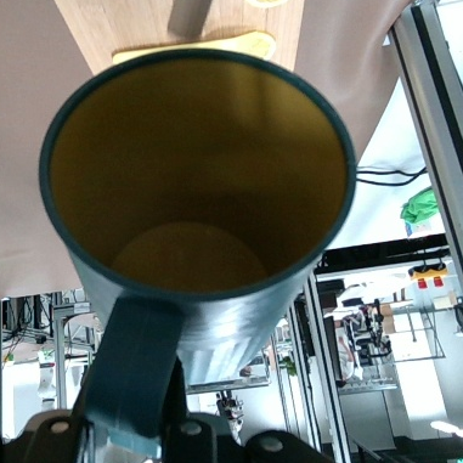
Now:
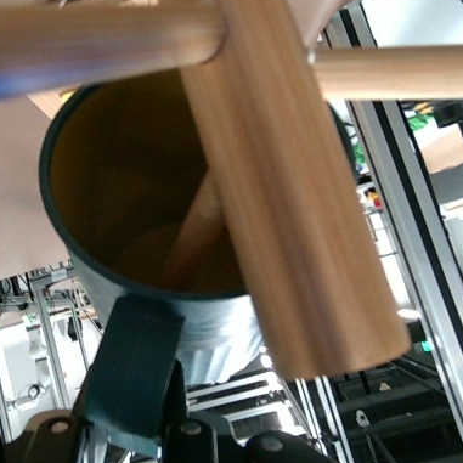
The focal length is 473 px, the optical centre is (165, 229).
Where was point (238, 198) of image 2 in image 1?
moved
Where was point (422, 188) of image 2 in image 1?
out of view
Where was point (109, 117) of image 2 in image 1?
moved
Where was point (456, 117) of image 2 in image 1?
out of view
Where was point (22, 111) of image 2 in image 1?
[74, 74]
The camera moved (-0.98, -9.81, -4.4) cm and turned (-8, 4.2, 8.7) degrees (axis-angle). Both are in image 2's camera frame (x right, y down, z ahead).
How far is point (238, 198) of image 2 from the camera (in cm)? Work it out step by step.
In image 1: it moved, so can't triangulate
Estimated depth ~ 8.5 cm
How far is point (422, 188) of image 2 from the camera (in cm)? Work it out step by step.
In image 1: out of view, so can't triangulate
Estimated depth ~ 49.4 cm
